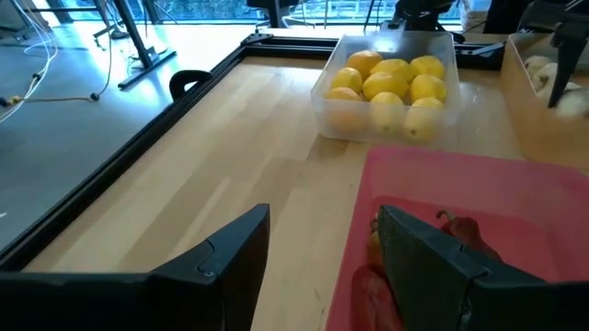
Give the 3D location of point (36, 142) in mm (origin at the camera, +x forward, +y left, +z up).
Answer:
(2145, 1898, 187)

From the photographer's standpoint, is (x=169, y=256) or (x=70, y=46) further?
(x=70, y=46)

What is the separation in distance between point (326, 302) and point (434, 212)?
0.152m

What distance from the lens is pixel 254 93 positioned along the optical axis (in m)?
0.550

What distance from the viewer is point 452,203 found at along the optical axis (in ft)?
1.046

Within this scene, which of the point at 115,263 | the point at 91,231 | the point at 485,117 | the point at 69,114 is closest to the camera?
the point at 115,263

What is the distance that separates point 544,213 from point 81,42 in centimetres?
462.0

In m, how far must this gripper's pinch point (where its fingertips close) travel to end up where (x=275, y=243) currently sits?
0.214

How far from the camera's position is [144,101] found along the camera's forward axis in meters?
2.457

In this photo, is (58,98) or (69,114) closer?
(69,114)

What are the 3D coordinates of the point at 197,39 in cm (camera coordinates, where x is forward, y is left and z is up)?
(338.4, 113.9, 146.9)

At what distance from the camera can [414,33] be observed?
52.9cm

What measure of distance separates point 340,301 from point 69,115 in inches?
114.78

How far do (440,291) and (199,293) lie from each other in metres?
0.051

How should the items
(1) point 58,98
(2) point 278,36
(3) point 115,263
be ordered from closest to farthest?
(3) point 115,263 → (2) point 278,36 → (1) point 58,98

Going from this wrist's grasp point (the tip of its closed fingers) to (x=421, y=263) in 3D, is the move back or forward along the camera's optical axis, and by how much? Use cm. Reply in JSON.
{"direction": "back", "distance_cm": 3.7}

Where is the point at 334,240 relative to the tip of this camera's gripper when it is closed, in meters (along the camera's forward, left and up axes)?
(0.197, -0.028, -0.055)

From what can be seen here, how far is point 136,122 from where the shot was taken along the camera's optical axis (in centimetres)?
222.4

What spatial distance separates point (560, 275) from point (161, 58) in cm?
341.5

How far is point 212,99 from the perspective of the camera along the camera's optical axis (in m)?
0.547

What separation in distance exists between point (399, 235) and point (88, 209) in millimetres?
412

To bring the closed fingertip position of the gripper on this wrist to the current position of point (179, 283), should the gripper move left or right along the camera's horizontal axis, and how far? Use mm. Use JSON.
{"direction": "left", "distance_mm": 27}

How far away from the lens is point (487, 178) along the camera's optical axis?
0.948ft

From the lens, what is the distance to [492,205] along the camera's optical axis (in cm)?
30.4

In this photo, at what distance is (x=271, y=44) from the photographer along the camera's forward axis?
689mm

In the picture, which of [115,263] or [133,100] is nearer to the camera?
[115,263]

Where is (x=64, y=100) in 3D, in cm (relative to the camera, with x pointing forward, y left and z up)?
(259.7, 204.6, 59.9)
